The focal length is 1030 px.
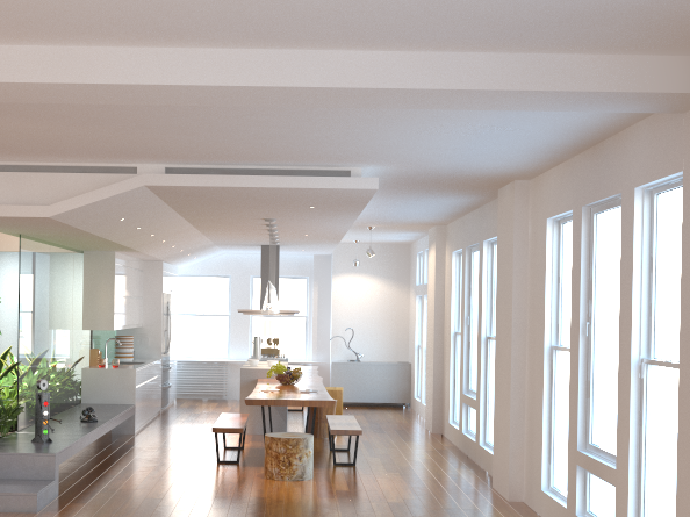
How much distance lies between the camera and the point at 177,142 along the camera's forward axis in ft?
22.9

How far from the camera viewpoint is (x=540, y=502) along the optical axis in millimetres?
8096

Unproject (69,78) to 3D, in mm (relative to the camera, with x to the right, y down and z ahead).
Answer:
(-1284, -837, 4780)

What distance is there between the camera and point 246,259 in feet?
58.5

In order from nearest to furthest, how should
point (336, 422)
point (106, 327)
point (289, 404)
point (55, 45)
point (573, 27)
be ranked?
1. point (573, 27)
2. point (55, 45)
3. point (289, 404)
4. point (336, 422)
5. point (106, 327)

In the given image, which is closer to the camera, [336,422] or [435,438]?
[336,422]

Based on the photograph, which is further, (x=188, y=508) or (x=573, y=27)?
(x=188, y=508)

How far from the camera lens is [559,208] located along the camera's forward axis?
25.7ft

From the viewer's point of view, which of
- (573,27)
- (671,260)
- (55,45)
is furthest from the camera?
(671,260)

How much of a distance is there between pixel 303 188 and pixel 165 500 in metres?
2.79

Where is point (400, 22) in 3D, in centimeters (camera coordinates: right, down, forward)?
(23, -98, 439)

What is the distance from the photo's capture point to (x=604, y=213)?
6958 millimetres

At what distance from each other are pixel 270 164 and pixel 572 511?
3.40 metres

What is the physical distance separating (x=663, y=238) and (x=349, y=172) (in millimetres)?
2878

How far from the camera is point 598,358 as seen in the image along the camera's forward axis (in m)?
6.97

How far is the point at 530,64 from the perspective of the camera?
4.89 meters

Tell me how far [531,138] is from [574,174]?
0.86m

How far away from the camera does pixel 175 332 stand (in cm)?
1697

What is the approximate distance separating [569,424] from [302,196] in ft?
9.41

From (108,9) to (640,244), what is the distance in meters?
3.42

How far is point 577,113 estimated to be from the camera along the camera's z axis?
586 cm

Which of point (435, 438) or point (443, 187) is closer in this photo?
point (443, 187)

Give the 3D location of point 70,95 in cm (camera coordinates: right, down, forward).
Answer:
(-135, -80, 506)
